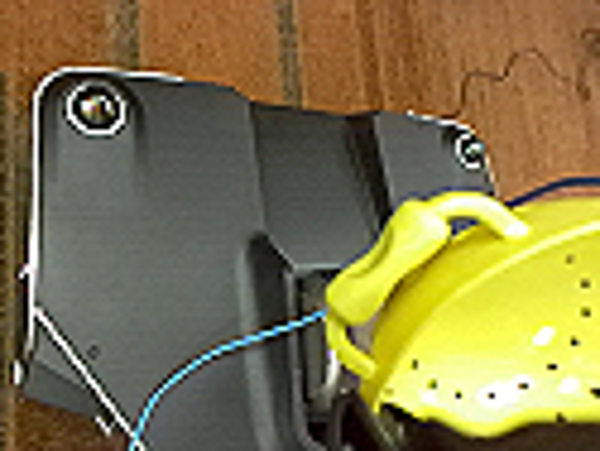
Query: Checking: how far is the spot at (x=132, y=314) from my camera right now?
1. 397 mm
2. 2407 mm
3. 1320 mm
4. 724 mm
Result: 1
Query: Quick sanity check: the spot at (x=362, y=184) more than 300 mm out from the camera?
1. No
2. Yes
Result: 2
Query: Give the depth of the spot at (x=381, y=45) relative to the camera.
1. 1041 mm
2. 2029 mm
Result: 1
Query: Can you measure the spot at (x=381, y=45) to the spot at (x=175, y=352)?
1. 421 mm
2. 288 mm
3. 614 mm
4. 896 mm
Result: 4
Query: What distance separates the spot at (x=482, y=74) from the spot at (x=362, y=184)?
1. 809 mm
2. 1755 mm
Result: 1
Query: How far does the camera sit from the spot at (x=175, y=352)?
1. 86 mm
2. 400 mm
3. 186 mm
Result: 2
